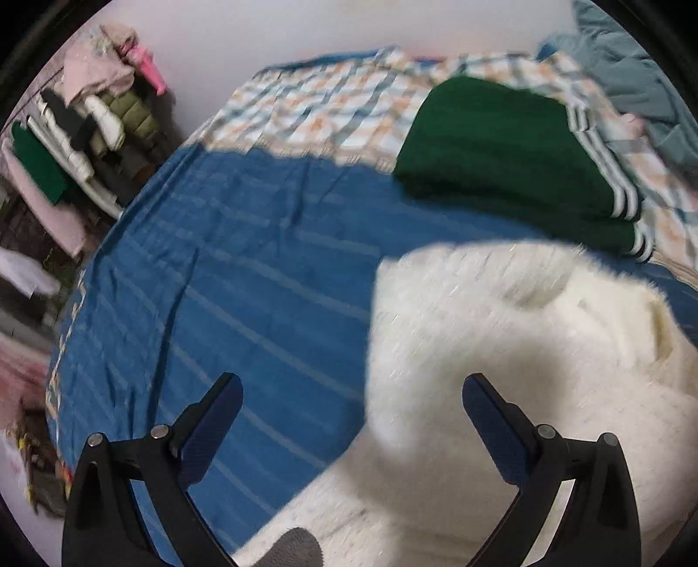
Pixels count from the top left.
the point at [575, 235] depth value ... 23.1 cm
the point at [247, 96] depth value ... 60.7 cm
the point at [307, 362] depth value ... 24.3 cm
the checked blanket at [323, 109] depth value ... 48.0 cm
